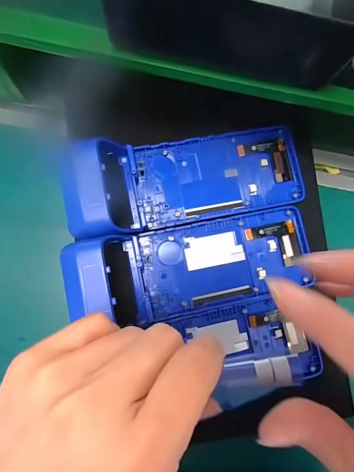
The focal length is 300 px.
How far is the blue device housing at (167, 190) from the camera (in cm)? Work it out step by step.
Endpoints: (62, 193), (300, 167)
True size ~ 22.8 cm
Size in the image = sqrt((300 - 62)**2 + (193 - 167)**2) = 239 px
Distance from the camera = focal length * true size / size in the image = 300 * 22.8 / 239 = 28.6 cm
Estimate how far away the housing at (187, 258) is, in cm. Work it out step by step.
Endpoints: (65, 290), (308, 250)
True size ~ 22.9 cm
Size in the image = sqrt((308 - 65)**2 + (290 - 250)**2) = 246 px
Distance from the camera = focal length * true size / size in the image = 300 * 22.9 / 246 = 27.9 cm
